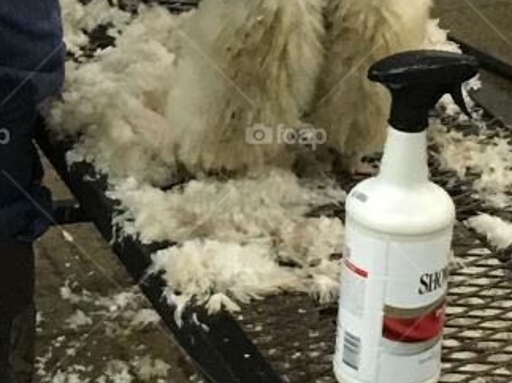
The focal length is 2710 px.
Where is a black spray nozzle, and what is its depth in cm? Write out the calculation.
Pixel: (422, 84)
Opposite edges: (393, 95), (477, 62)
Size in pixels = √((477 - 393)² + (95 - 62)²) = 90 px
True size ≈ 7.3 cm
Depth = focal length × true size / size in pixels = 2710 × 7.3 / 90 = 219.8 cm
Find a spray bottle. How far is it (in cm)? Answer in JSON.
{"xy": [400, 242], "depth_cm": 215.5}
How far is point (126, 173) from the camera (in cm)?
266.6
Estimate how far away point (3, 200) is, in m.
2.70
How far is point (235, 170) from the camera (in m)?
2.68
